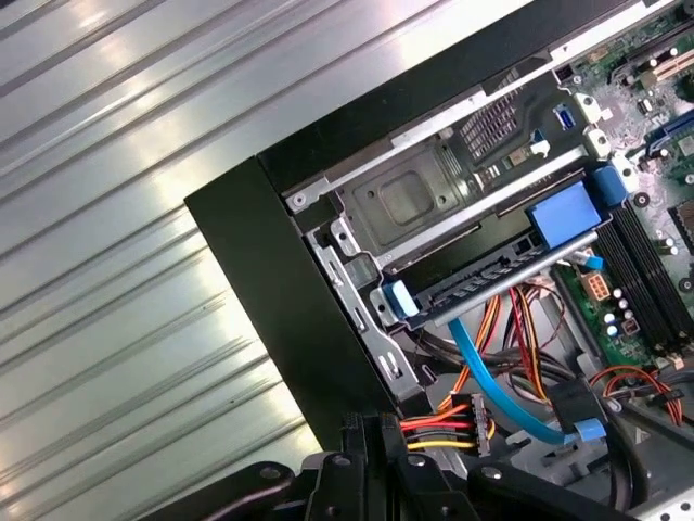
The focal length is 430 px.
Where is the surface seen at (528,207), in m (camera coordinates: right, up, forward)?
(0.081, 0.026, 0.191)

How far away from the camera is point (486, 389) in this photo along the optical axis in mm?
229

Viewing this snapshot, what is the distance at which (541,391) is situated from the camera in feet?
0.918

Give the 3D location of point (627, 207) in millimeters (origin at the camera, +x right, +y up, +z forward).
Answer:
(214, 45, 324)

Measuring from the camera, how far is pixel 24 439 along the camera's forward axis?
1.169 ft

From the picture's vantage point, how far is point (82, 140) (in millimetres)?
353

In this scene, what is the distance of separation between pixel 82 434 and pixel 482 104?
0.390 m

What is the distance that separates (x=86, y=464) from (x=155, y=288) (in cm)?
16.0

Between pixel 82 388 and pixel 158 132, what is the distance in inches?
8.74

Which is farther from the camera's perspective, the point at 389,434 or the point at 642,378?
the point at 642,378

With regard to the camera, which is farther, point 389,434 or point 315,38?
point 315,38

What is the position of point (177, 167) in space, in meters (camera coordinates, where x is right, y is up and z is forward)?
(-0.140, 0.082, 0.353)

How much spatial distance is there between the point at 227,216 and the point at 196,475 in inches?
10.83

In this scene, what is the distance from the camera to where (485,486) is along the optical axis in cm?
10.3

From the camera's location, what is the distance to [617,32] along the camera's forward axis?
0.183 metres

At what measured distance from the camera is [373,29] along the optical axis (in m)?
0.348

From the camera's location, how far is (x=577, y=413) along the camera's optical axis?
0.144 m

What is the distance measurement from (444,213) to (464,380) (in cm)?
13.4

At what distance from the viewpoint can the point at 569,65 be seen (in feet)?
1.041

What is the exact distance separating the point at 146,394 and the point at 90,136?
0.721 feet

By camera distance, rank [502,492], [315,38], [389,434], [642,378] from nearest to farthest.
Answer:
1. [502,492]
2. [389,434]
3. [642,378]
4. [315,38]

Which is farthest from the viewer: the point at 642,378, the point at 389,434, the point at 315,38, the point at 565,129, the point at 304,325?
the point at 315,38

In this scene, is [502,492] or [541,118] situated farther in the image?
[541,118]
